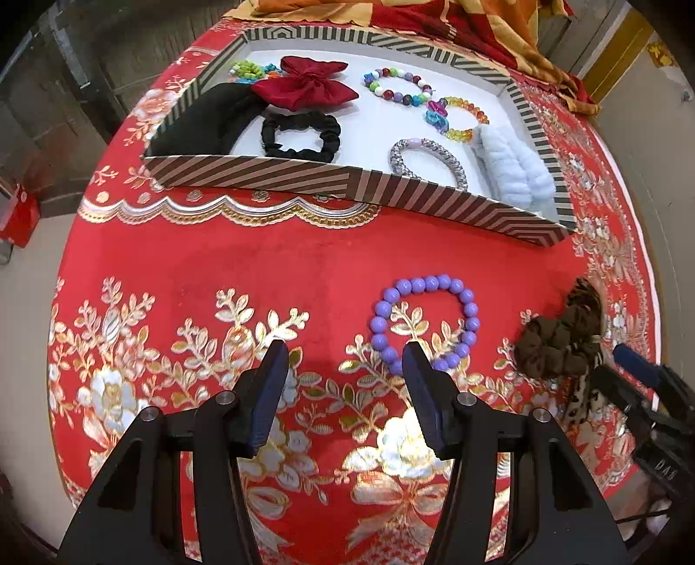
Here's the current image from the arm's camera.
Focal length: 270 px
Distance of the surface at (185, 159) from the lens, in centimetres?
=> roughly 13.2 cm
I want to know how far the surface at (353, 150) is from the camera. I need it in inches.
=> roughly 7.2 in
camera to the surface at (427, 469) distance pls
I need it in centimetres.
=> roughly 13.1 cm
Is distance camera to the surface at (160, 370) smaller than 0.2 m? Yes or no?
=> yes
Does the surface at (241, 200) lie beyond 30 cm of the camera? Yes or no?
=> no
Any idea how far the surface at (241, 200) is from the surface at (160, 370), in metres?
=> roughly 0.124 m
